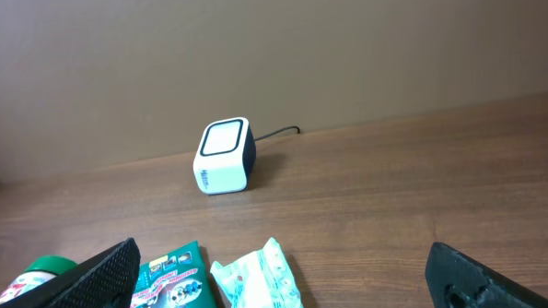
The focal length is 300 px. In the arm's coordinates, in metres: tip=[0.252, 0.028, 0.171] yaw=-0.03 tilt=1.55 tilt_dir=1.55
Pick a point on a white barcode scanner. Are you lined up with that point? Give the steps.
White barcode scanner: pixel (227, 151)
Where the gripper would land if it went straight down: below the picture
Error right in the picture ~ -0.128 m
Error up in the picture ~ 0.369 m
Picture right, in the arm's axes = (cos(yaw), sin(yaw)) = (cos(-0.03), sin(-0.03)) = (1.000, -0.030)
Picture up, in the arm's axes = (-sin(yaw), cos(yaw)) = (0.030, 1.000)
Move = error right * picture right + error up * picture up = -0.128 * (1.000, -0.030) + 0.369 * (0.030, 1.000) = (-0.117, 0.373) m
New position = tip + move = (0.252, 0.028) + (-0.117, 0.373) = (0.135, 0.401) m
Length of the move = sqrt((-0.117)**2 + 0.373**2) = 0.391 m
Lined up (within 0.02 m)? 0.391 >= 0.02, so no
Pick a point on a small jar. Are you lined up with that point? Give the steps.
Small jar: pixel (49, 266)
Where the gripper would land if it went straight down: below the picture
Error right in the picture ~ -0.308 m
Error up in the picture ~ 0.172 m
Picture right, in the arm's axes = (cos(yaw), sin(yaw)) = (cos(-0.03), sin(-0.03)) = (1.000, -0.030)
Picture up, in the arm's axes = (-sin(yaw), cos(yaw)) = (0.030, 1.000)
Move = error right * picture right + error up * picture up = -0.308 * (1.000, -0.030) + 0.172 * (0.030, 1.000) = (-0.303, 0.181) m
New position = tip + move = (0.252, 0.028) + (-0.303, 0.181) = (-0.051, 0.209) m
Length of the move = sqrt((-0.303)**2 + 0.181**2) = 0.353 m
Lined up (within 0.02 m)? 0.353 >= 0.02, so no
